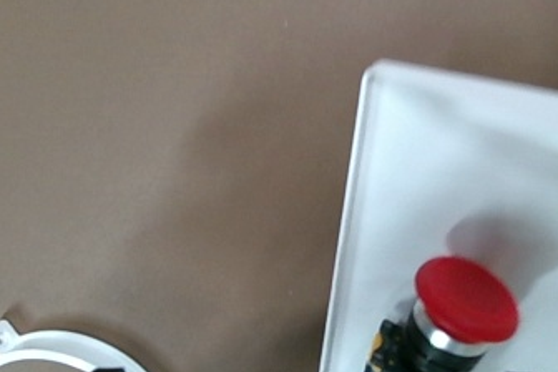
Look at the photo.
Q: Tell me the distance from the camera to the red-capped button at (470,306).
A: 8.1 inches
Q: Quick check: width of the red-capped button at (470,306)?
A: 1.4 inches
